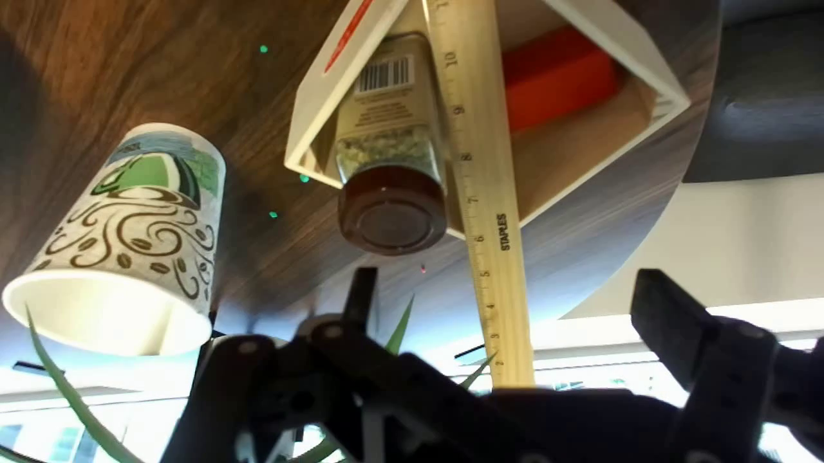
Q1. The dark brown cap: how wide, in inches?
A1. 1.6 inches.

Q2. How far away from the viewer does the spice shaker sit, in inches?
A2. 7.4 inches.

